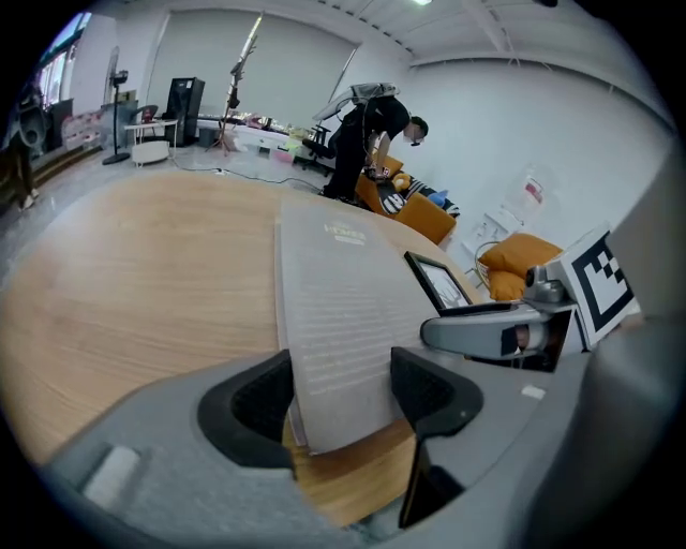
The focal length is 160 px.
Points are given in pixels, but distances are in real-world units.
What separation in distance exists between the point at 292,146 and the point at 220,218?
3.065m

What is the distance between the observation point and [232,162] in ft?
5.336

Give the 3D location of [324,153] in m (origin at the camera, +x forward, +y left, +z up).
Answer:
(2.463, 0.304, 2.120)

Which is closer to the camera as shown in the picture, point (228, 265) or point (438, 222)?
point (228, 265)

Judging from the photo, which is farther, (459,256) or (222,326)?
(459,256)

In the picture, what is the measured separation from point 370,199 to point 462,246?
105.1 cm

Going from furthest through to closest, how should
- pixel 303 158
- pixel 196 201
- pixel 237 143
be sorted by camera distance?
pixel 303 158 → pixel 237 143 → pixel 196 201

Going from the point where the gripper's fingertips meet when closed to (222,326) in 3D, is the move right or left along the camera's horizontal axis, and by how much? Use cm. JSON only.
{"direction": "left", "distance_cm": 10.6}

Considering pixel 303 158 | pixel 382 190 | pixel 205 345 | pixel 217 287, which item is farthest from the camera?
pixel 303 158

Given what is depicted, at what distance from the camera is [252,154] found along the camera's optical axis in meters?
2.130

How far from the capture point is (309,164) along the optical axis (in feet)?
8.941

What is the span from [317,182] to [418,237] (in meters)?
2.144

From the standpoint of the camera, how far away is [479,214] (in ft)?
3.612

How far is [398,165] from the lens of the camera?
214.8cm

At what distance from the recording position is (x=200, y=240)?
15.8 cm

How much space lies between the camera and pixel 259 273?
0.165 meters

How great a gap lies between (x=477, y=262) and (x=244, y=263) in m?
1.108

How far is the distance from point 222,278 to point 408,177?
2.470 m

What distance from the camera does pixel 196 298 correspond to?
0.381ft

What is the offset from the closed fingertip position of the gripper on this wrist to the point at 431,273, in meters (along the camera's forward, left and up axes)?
(0.231, -0.196, 0.054)

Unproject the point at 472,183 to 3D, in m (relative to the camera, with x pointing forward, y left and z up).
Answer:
(1.284, -1.351, 0.939)

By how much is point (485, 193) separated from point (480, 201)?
87 millimetres

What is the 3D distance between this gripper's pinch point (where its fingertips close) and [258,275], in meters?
0.123

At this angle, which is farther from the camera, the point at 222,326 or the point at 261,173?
the point at 261,173

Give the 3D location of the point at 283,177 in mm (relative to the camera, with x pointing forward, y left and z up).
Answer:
(1846, 746, 1250)

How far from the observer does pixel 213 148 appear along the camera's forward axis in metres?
1.816
